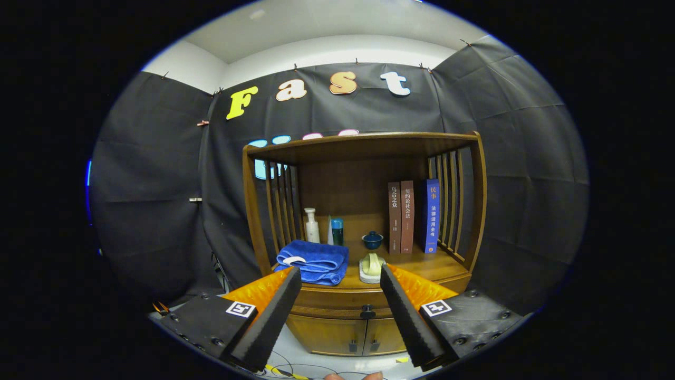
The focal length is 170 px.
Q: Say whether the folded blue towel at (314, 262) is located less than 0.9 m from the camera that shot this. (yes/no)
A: yes
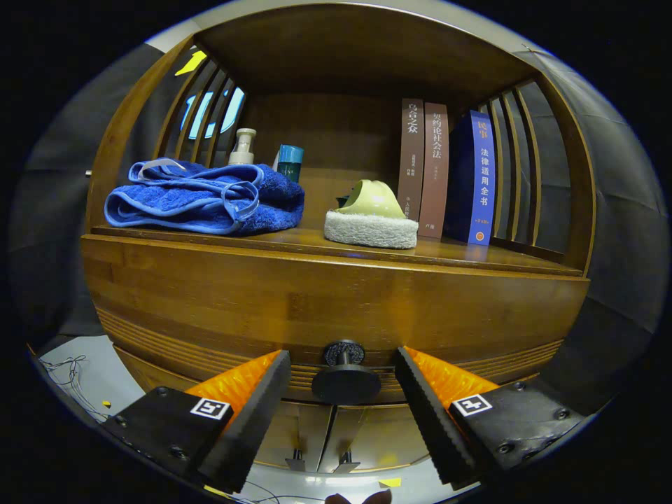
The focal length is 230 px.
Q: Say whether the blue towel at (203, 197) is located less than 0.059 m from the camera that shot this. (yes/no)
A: no
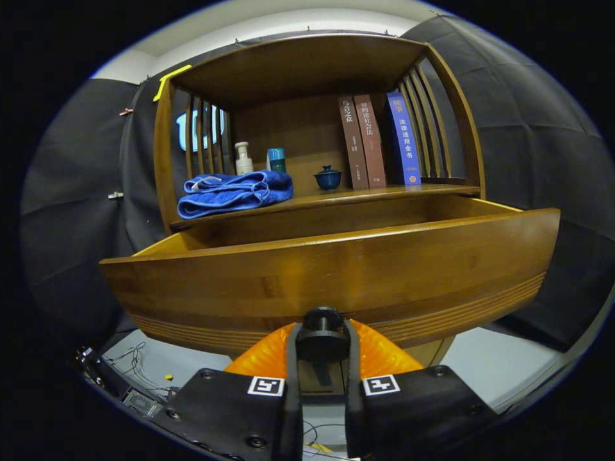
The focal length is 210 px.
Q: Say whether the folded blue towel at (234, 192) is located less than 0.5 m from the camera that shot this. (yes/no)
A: yes
